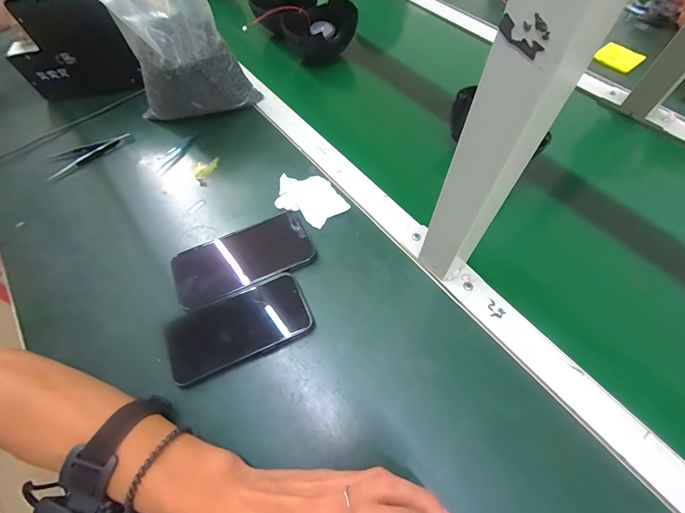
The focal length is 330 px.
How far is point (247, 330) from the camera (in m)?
0.336
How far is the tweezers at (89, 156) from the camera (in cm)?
48.5
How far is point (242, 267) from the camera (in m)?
0.380
